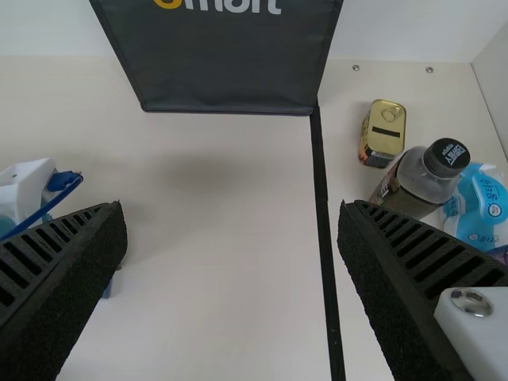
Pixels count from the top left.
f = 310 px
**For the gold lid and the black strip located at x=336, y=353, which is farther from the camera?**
Of the pair the gold lid and the black strip located at x=336, y=353, the one farther out is the gold lid.

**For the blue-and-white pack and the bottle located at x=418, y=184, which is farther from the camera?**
Of the pair the blue-and-white pack and the bottle located at x=418, y=184, the one farther out is the blue-and-white pack.

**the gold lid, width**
To grasp the gold lid, the gripper must open about 0.06 m.

